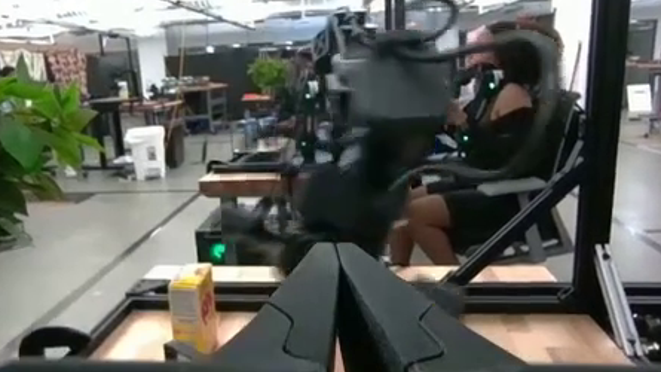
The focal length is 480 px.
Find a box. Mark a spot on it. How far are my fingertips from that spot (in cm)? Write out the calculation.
Where the fingertips would meet: pixel (340, 267), depth ≈ 11.0 cm
Box: pixel (192, 302), depth ≈ 62.4 cm
Forward = object depth - fingertip depth = 62.4 - 11.0 = 51.4 cm
Right of the fingertips ≈ -14.4 cm
Down from the fingertips ≈ 13.7 cm
Total distance = √(forward² + right² + down²) = √(51.4² + (-14.4)² + 13.7²) = 55.1 cm
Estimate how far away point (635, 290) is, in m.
0.751
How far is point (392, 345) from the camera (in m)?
0.064
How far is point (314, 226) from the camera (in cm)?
32.5
